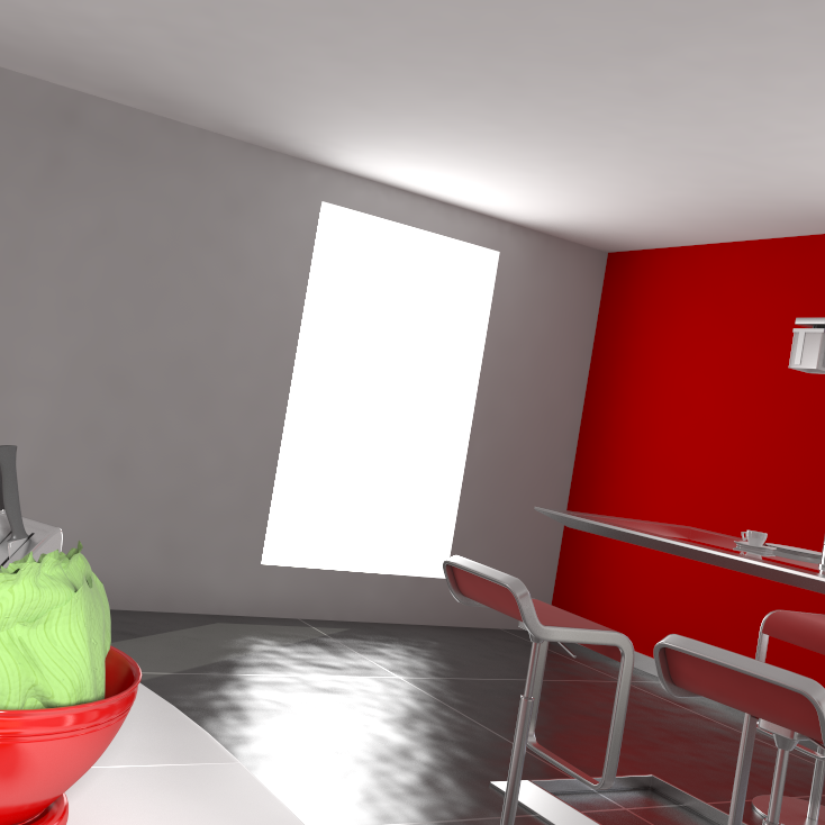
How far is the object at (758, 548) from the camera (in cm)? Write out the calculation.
Endpoints: (735, 545), (775, 549)
True size: about 13.3 cm
Size in the image = sqrt((775 - 735)^2 + (549 - 545)^2) = 40 px
Focal length: about 1000 px
Depth = focal length * true size / size in the image = 1000 * 13.3 / 40 = 332.5 cm
